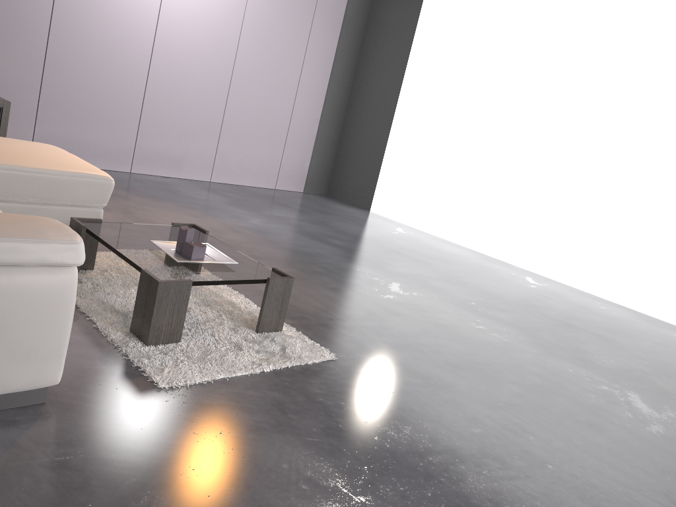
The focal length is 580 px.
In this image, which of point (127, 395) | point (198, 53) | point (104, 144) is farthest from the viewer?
point (198, 53)

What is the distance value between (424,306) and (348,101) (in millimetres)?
4864

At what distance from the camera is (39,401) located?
1767 mm

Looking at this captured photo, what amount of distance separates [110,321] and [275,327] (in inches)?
28.8

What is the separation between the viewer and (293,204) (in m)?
6.76

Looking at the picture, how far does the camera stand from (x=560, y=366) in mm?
3312

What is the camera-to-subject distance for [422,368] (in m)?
2.79

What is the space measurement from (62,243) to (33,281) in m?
0.13

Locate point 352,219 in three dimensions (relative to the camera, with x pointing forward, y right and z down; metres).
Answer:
(6.76, 0.17, -0.06)

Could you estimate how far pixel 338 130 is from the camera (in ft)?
26.8

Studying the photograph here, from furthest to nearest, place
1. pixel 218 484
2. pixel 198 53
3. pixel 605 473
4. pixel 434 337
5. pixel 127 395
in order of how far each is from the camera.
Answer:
pixel 198 53, pixel 434 337, pixel 605 473, pixel 127 395, pixel 218 484

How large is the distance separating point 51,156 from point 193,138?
10.0ft

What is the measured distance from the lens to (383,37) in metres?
7.76

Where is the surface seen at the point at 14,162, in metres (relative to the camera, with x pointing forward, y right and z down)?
(3.21, -1.78, -0.34)

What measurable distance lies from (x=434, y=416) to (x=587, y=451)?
2.08 ft

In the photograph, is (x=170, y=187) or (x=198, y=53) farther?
(x=198, y=53)

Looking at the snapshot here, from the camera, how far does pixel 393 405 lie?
2328 mm

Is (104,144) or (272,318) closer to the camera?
(272,318)

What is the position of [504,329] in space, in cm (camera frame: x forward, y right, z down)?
(379, 108, 68)

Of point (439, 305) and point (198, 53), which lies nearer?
point (439, 305)

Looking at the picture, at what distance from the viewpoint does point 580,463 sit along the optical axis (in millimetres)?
2233

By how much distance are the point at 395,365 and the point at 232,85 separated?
4.85 m

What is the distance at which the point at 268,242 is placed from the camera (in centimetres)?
459
